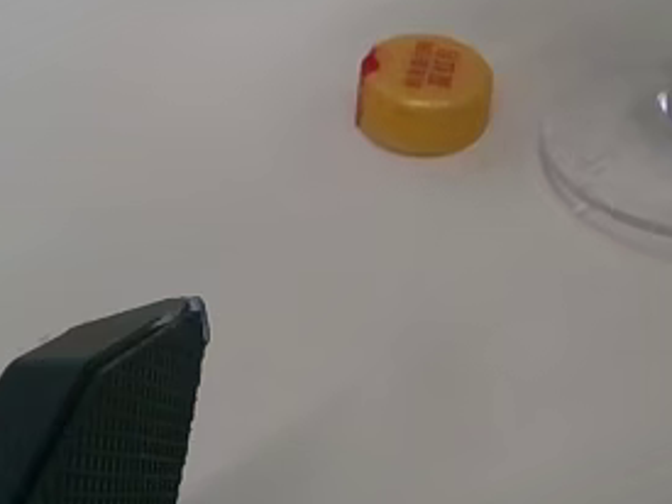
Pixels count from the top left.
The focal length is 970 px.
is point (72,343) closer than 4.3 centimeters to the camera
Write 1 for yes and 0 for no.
0

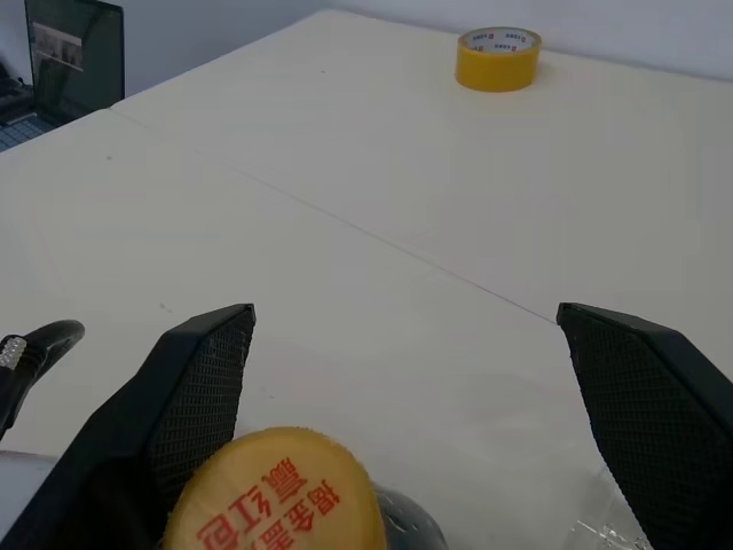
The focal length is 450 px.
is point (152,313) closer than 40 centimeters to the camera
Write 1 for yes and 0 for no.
1

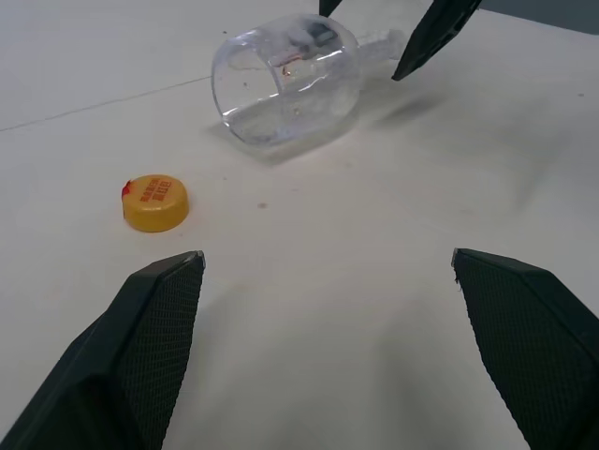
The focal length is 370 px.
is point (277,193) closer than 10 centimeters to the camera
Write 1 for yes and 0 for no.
0

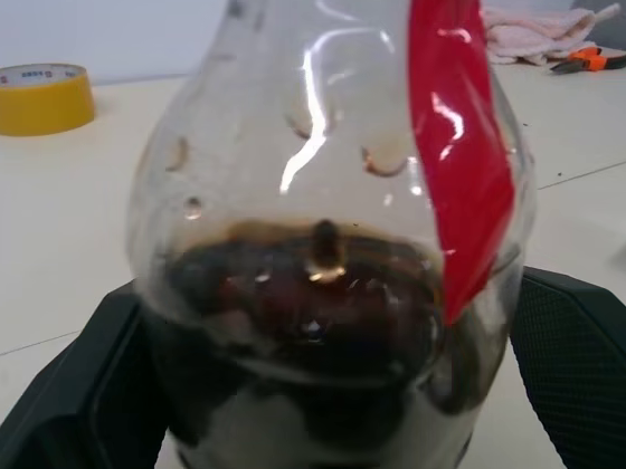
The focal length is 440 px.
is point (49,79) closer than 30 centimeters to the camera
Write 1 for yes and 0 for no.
0

